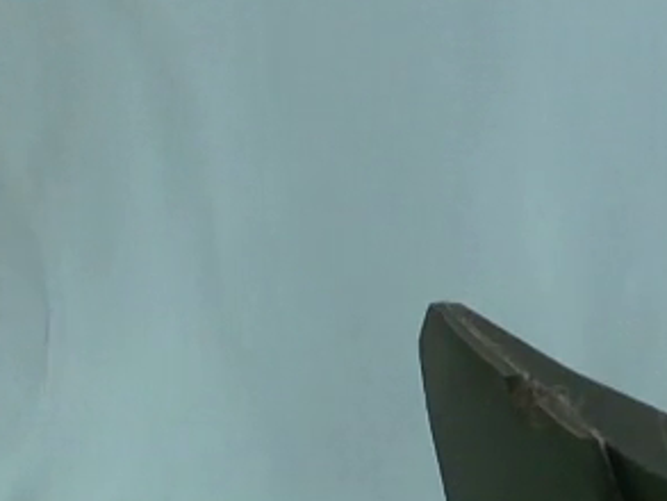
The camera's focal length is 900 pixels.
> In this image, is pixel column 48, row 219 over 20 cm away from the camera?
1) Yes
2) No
1) Yes
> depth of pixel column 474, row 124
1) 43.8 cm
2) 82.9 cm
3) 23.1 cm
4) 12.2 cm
1) 43.8 cm
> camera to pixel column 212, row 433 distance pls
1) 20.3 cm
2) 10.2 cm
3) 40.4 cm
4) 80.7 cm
3) 40.4 cm
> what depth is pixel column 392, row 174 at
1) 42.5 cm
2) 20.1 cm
1) 42.5 cm
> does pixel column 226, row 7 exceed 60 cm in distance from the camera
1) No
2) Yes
1) No
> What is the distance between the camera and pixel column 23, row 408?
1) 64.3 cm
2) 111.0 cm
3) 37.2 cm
3) 37.2 cm
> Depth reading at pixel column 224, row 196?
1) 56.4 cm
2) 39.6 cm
2) 39.6 cm
